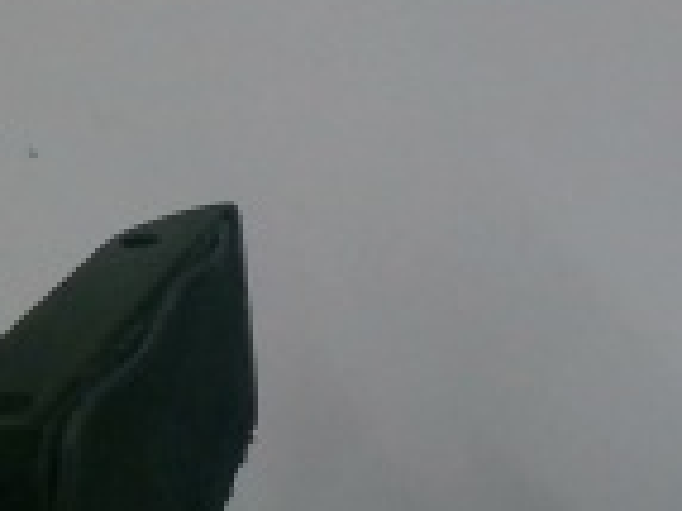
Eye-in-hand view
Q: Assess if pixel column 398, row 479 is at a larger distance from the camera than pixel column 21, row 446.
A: yes
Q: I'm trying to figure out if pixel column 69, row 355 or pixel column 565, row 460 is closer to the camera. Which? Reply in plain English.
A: Pixel column 69, row 355 is closer to the camera.
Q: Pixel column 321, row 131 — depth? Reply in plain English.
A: Somewhere near 17.7 cm.
